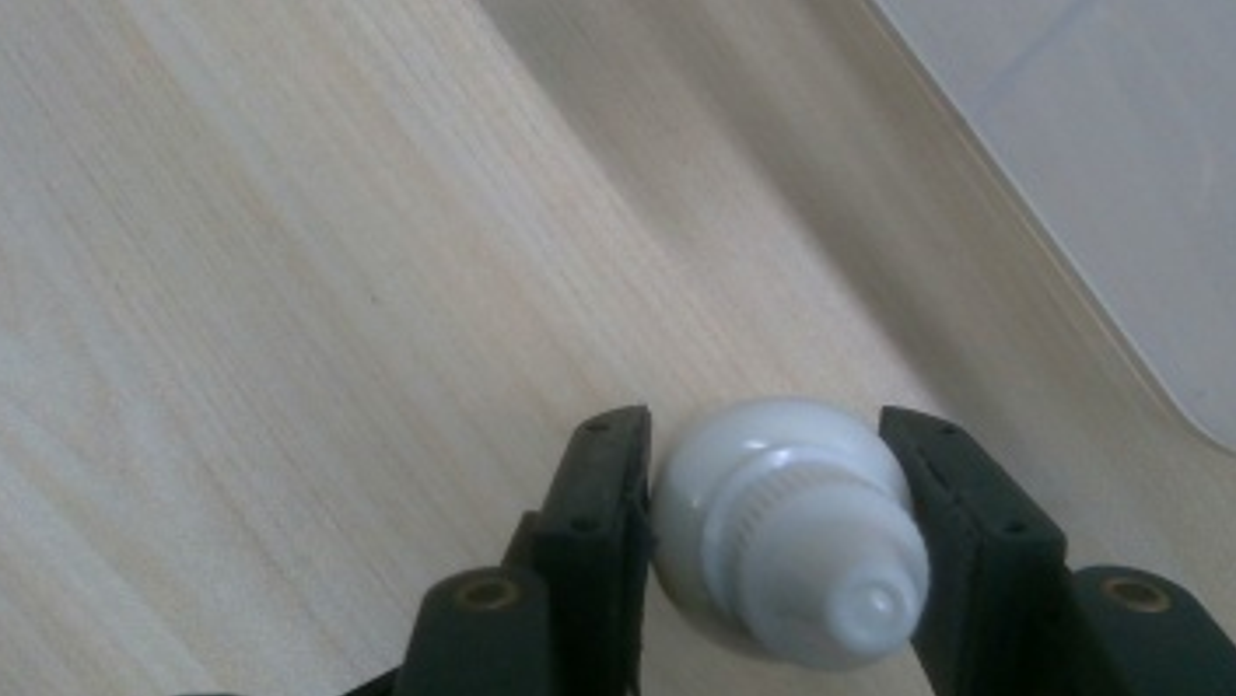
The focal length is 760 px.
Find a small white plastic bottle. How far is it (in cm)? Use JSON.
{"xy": [793, 564], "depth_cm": 7.4}
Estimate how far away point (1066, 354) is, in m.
0.14
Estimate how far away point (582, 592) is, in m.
0.07
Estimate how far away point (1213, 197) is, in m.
0.14
